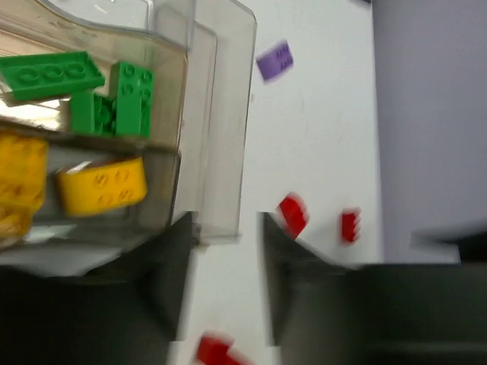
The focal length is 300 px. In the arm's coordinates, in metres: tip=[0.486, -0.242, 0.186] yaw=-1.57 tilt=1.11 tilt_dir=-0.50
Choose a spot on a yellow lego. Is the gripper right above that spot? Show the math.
Yellow lego: at (93, 189)
Spot straight below the gripper: (125, 207)
Gap right in the picture ≈ -0.024 m
Gap up in the picture ≈ 0.014 m
Picture right, in the arm's axes = (cos(yaw), sin(yaw)) = (cos(-1.57), sin(-1.57)) = (0.001, -1.000)
Picture up, in the arm's axes = (-sin(yaw), cos(yaw)) = (1.000, 0.001)
Move = gap right × picture right + gap up × picture up = -0.024 × (0.001, -1.000) + 0.014 × (1.000, 0.001) = (0.014, 0.024) m
New position = tip + move = (0.486, -0.242) + (0.014, 0.024) = (0.500, -0.218) m
Length of the move = √(0.014² + 0.024²) = 0.028 m
Lined up (within 0.02 m)? 0.028 ≥ 0.02, so no
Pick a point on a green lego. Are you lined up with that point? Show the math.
Green lego: at (36, 76)
Spot straight below the gripper: (125, 207)
Gap right in the picture ≈ -0.061 m
Gap up in the picture ≈ 0.093 m
Picture right, in the arm's axes = (cos(yaw), sin(yaw)) = (cos(-1.57), sin(-1.57)) = (0.001, -1.000)
Picture up, in the arm's axes = (-sin(yaw), cos(yaw)) = (1.000, 0.001)
Move = gap right × picture right + gap up × picture up = -0.061 × (0.001, -1.000) + 0.093 × (1.000, 0.001) = (0.093, 0.061) m
New position = tip + move = (0.486, -0.242) + (0.093, 0.061) = (0.579, -0.181) m
Length of the move = √(0.093² + 0.061²) = 0.111 m
Lined up (within 0.02 m)? 0.111 ≥ 0.02, so no
